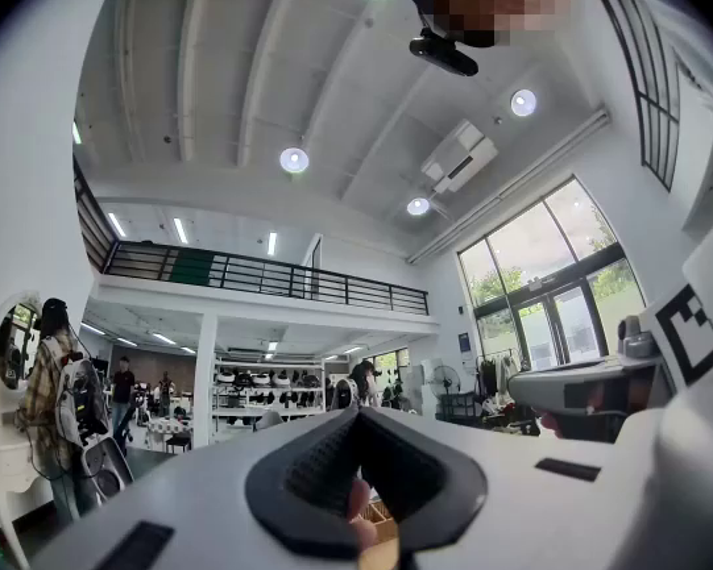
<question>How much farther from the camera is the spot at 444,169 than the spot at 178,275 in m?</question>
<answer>Estimated 0.52 m.</answer>
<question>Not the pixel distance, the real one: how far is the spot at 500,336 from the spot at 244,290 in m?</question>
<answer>About 5.43 m.</answer>
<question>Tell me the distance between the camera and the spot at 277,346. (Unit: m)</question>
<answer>Approximately 4.98 m.</answer>
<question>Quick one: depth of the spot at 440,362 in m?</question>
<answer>It's roughly 4.53 m from the lens.</answer>
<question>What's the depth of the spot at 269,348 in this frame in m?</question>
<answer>It's 4.78 m away.</answer>
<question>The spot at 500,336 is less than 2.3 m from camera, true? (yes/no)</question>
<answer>No.</answer>
